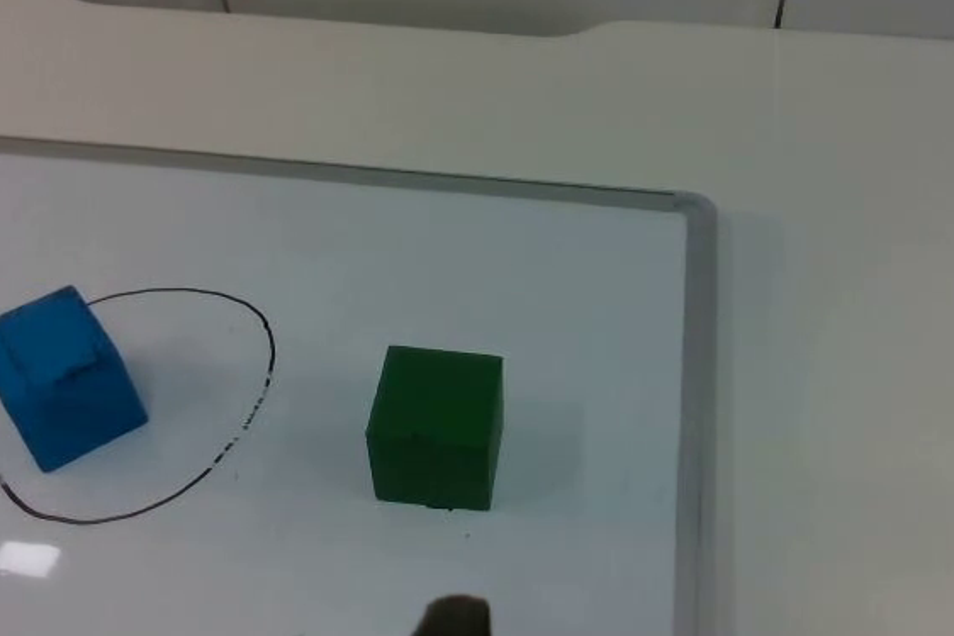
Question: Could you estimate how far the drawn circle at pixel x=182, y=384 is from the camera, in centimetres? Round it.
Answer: 49

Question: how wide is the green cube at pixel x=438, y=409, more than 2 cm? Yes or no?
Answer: Yes.

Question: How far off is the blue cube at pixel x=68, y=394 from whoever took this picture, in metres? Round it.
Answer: 0.43

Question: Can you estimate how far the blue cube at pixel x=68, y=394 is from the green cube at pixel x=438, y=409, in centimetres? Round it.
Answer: 15

